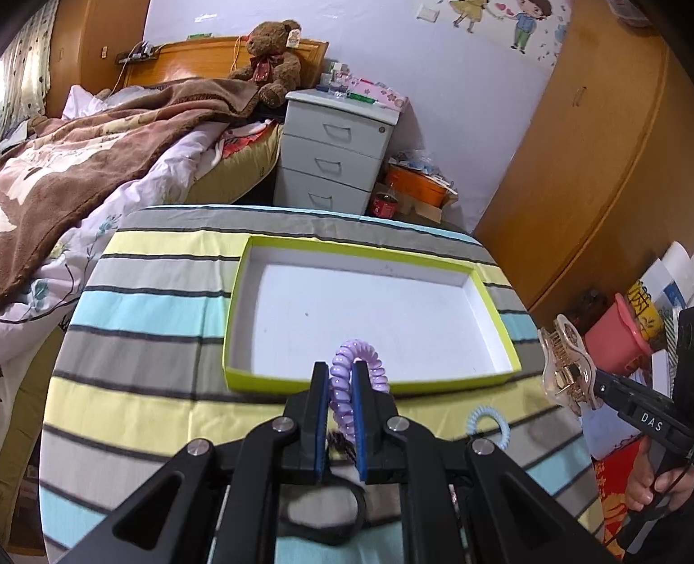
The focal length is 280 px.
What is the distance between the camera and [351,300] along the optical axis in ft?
0.925

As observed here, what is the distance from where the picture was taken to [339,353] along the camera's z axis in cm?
13.6

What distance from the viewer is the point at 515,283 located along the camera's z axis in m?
0.871

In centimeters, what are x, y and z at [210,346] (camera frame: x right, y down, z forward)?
(-11.3, 5.2, 20.5)

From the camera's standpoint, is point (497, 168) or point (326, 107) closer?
point (326, 107)

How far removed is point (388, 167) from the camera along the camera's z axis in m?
1.196

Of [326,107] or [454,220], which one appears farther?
[454,220]

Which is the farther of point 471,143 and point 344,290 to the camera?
point 471,143

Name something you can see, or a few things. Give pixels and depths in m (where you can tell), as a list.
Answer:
- white floor (380,311): 0.281 m
- pale blue spiral hair tie (488,424)
- lilac spiral coil hair tie (342,384)

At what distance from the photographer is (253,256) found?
278mm

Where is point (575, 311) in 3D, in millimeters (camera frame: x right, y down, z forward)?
(747, 82, 672)

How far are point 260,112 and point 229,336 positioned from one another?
1049 mm

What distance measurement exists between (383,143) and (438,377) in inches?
33.81

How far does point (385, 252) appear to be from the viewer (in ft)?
1.001

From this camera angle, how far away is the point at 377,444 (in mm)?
67

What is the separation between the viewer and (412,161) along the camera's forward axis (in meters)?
1.215

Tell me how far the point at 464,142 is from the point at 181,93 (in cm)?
131.2

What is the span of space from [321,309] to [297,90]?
45.01 inches
